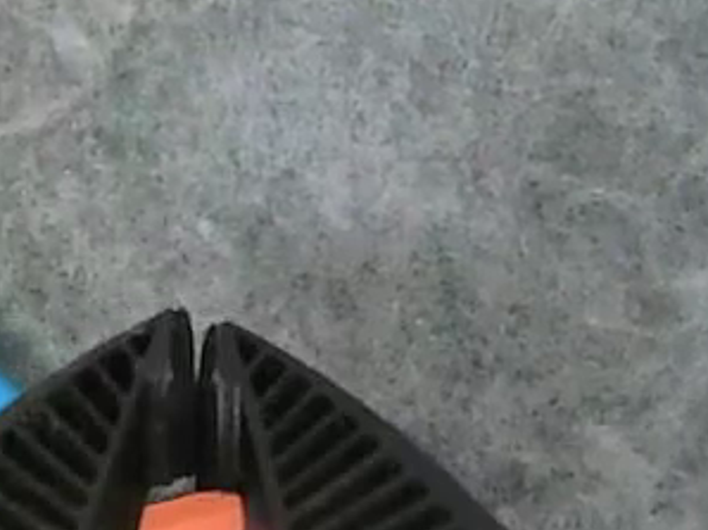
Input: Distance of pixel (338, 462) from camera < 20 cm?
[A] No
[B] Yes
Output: [B] Yes
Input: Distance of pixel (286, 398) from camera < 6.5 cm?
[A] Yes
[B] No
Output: [B] No
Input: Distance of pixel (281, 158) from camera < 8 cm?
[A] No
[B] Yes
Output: [A] No
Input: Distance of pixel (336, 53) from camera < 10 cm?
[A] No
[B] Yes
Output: [A] No
